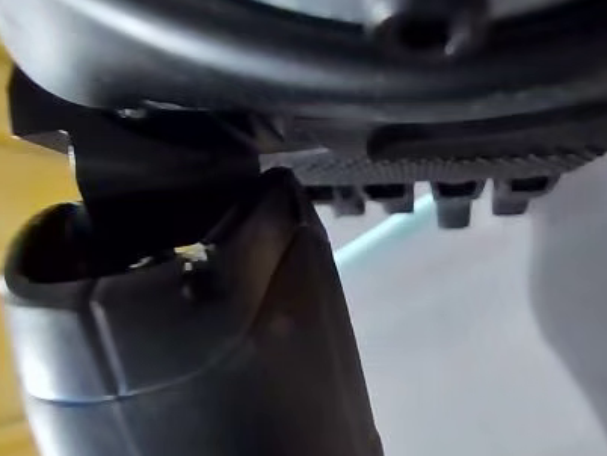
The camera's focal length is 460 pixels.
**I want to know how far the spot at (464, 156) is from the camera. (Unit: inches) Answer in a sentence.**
The z-distance from the camera to the spot at (464, 156) is 2.8 in.

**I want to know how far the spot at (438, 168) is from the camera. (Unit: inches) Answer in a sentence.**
The z-distance from the camera to the spot at (438, 168) is 3.0 in.

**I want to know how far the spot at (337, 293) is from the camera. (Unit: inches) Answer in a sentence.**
The z-distance from the camera to the spot at (337, 293) is 3.1 in.

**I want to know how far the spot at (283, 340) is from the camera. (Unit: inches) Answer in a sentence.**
The z-distance from the camera to the spot at (283, 340) is 2.6 in.

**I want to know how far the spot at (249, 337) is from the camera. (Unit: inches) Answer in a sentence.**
The z-distance from the camera to the spot at (249, 337) is 2.4 in.

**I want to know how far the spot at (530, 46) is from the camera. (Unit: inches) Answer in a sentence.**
The z-distance from the camera to the spot at (530, 46) is 2.0 in.

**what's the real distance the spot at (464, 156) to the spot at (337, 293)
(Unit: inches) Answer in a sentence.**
The vector from the spot at (464, 156) to the spot at (337, 293) has a length of 1.2 in.

